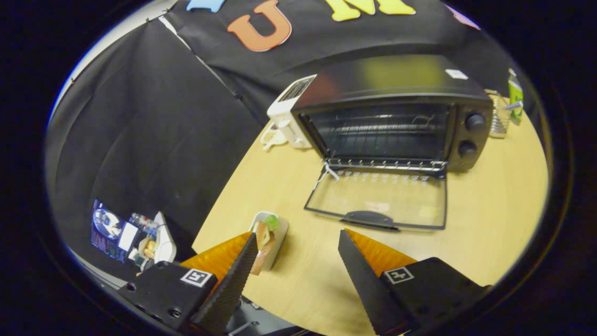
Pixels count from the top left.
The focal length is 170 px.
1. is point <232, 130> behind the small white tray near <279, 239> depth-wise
yep
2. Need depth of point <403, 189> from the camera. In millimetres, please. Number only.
287
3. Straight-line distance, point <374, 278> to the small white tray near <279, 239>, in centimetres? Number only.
29.4
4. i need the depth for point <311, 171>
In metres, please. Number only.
0.444
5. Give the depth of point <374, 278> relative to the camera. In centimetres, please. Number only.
6.8
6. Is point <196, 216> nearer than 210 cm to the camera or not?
yep
